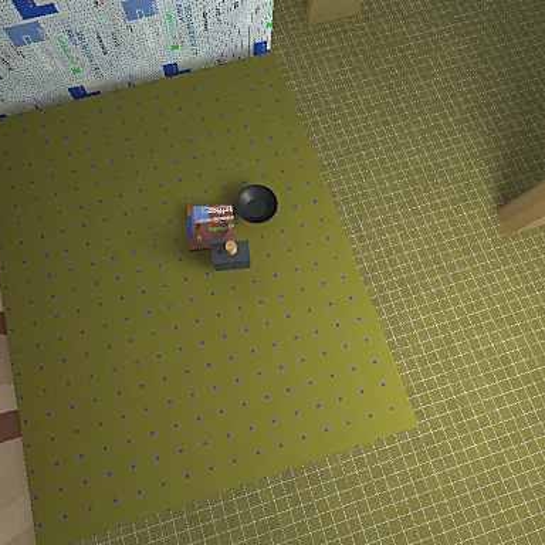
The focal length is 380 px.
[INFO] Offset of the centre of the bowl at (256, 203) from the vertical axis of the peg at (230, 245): 14.1 centimeters
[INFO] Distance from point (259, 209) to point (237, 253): 15.7 centimeters
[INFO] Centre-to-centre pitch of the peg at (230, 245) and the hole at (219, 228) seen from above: 7.8 centimeters
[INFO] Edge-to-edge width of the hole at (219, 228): 4.4 centimeters
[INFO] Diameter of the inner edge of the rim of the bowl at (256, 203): 9.9 centimeters
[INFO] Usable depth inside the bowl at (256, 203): 2.4 centimeters
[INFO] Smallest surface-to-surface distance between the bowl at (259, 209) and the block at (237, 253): 5.7 centimeters
